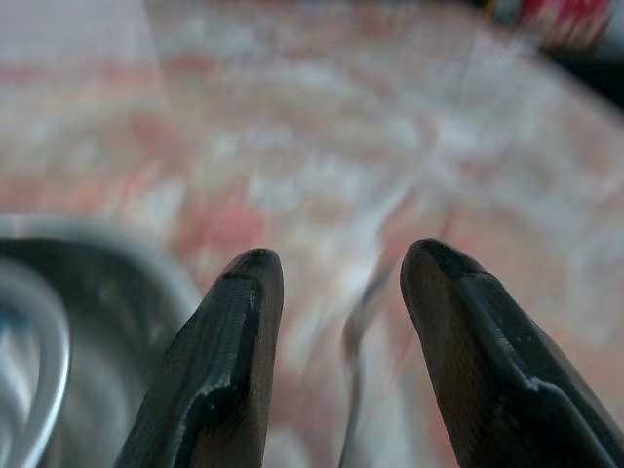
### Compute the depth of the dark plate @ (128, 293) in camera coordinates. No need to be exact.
approx. 0.15 m

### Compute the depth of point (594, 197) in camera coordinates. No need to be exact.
approx. 0.27 m

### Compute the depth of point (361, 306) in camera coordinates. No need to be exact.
approx. 0.20 m

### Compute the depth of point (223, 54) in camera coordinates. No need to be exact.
approx. 0.46 m

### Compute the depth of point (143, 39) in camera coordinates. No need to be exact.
approx. 0.49 m

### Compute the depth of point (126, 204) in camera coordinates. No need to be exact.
approx. 0.25 m

